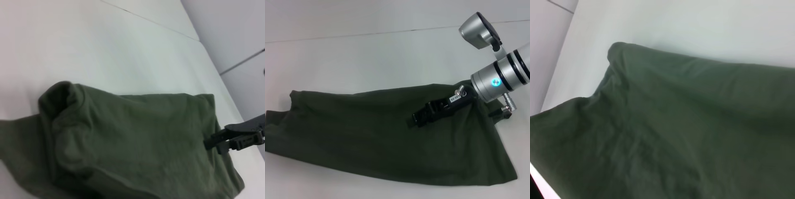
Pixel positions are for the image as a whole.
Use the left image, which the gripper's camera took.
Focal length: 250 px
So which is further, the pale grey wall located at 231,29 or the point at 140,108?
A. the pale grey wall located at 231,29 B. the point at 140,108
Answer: A
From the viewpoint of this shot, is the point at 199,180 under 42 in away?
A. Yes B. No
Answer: A
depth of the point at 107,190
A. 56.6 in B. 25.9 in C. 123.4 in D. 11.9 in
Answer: D
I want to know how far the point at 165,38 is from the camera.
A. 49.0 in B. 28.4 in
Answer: B
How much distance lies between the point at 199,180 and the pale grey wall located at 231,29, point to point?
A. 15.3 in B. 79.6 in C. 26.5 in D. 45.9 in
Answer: C
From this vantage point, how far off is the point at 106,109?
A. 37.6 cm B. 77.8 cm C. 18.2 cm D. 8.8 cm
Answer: A
